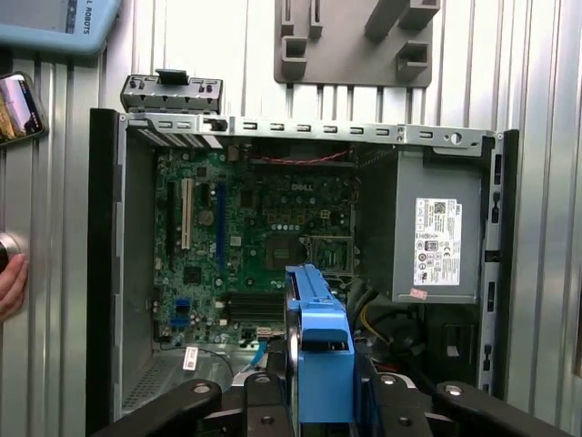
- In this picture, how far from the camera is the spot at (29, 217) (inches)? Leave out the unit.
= 17.9
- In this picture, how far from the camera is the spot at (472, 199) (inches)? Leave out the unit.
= 12.6
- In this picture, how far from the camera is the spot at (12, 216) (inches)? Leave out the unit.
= 17.8
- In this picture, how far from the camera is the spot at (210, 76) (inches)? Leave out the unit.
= 18.2
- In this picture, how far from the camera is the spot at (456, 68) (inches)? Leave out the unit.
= 18.9
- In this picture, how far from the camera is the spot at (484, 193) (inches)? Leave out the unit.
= 12.5
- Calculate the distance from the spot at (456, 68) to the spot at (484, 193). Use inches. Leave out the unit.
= 9.8
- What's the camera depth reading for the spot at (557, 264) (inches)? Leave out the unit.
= 19.6
